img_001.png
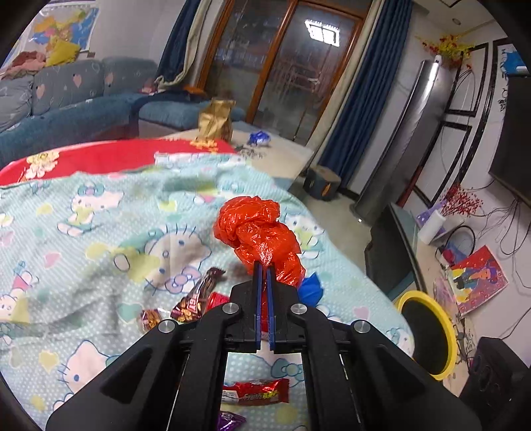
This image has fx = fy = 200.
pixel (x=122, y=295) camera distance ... 6 inches
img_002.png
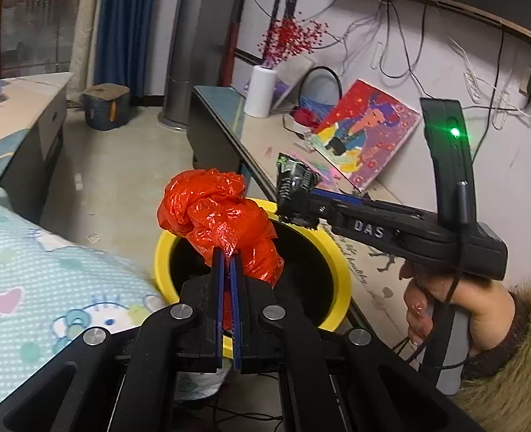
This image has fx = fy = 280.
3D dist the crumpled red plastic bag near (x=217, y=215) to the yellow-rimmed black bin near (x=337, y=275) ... 12 inches
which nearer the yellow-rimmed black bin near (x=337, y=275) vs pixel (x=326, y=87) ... The yellow-rimmed black bin near (x=337, y=275)
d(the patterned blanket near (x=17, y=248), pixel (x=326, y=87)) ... 43 inches
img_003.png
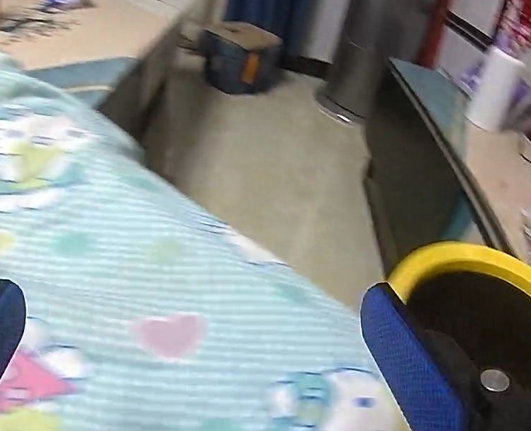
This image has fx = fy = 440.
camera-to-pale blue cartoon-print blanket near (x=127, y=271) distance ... 9 inches
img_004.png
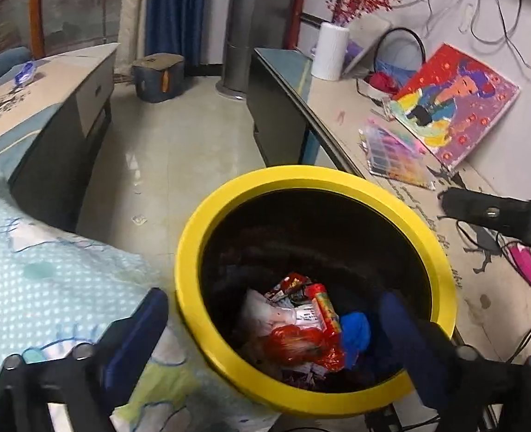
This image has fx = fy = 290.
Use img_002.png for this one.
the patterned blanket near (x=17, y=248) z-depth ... 8 inches
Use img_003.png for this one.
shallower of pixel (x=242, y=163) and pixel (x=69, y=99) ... Pixel (x=69, y=99)
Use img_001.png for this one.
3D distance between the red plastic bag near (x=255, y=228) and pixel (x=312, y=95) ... 95 inches
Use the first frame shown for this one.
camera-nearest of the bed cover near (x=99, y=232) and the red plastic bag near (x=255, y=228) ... The red plastic bag
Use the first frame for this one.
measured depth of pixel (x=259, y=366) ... 6 inches
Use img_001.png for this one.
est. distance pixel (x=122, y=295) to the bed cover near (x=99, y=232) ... 4 inches
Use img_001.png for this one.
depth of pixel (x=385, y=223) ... 47 inches
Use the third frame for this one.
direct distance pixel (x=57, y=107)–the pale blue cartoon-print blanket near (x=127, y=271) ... 7 inches
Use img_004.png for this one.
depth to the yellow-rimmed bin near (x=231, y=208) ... 11 inches
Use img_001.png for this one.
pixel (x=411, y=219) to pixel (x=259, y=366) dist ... 55 inches
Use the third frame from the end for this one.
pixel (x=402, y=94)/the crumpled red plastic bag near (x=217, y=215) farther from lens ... Pixel (x=402, y=94)
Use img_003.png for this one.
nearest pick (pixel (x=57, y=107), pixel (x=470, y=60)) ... Pixel (x=57, y=107)
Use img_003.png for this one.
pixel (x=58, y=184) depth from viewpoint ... 10 inches
